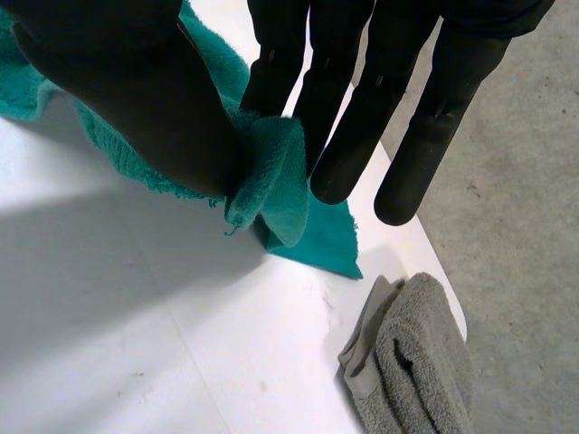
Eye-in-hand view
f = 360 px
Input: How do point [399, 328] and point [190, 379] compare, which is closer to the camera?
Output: point [190, 379]
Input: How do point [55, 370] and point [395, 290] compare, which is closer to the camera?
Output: point [55, 370]
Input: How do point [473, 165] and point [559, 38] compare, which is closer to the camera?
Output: point [559, 38]
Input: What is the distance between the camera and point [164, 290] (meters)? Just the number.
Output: 0.227
